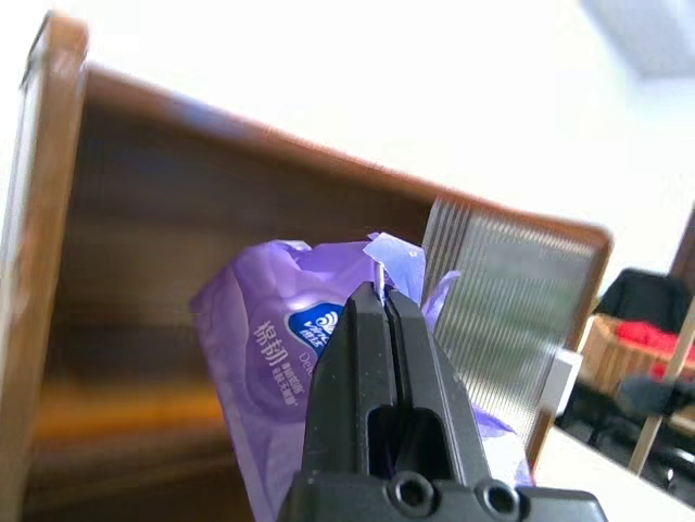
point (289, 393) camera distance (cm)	11.3
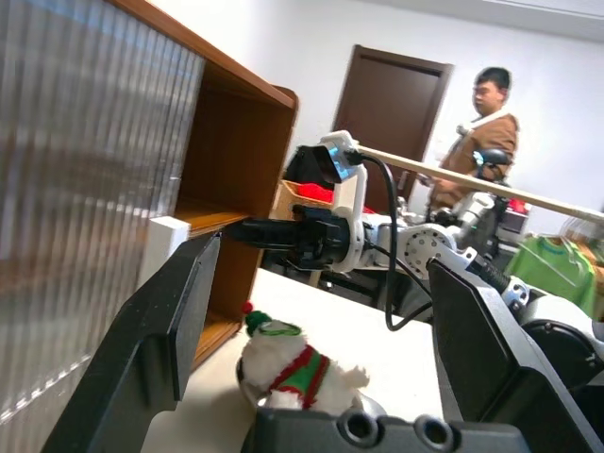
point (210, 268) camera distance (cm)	10.1
